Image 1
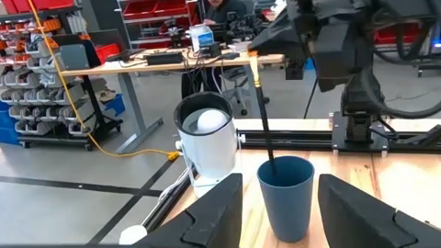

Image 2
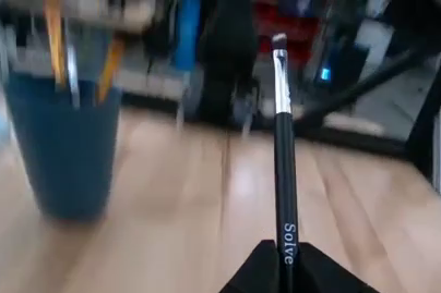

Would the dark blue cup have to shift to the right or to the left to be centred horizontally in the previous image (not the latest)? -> left
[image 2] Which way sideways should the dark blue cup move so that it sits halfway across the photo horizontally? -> right
